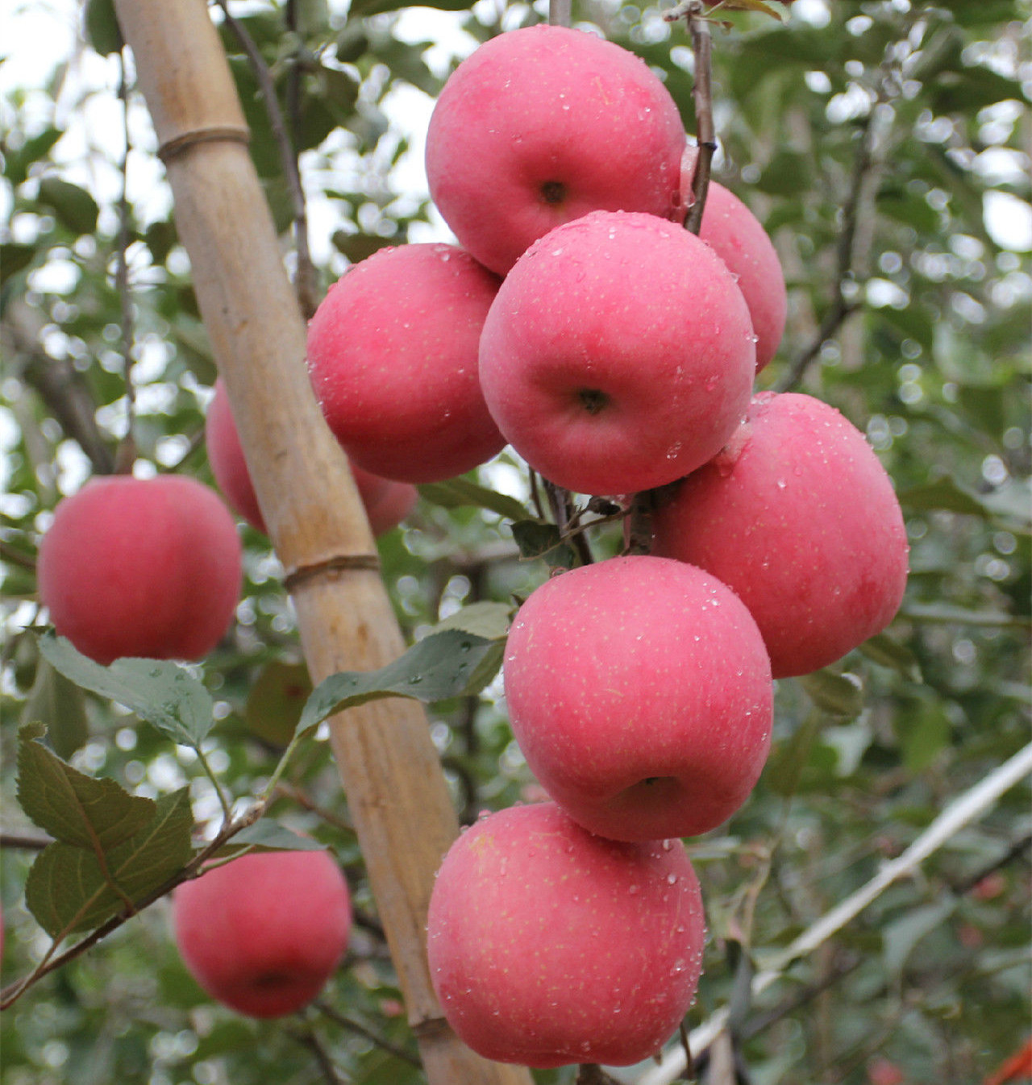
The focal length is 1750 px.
So how long's the ripe apple cluster? (in centimeters) No need to be exact.
30 cm
Identify the one closer to the camera: the green leaf at pixel (406, 675) or the thin twig at pixel (122, 281).
the green leaf
Wider than 6 cm? I mean the apple at pixel (639, 696).
yep
Looking at the picture, what's the actual width of the ripe apple cluster? (in centimeters) No need to be exact.
16 cm
Length of the bamboo pole node at pixel (332, 567)? (in centimeters) No need to be exact.
3 cm
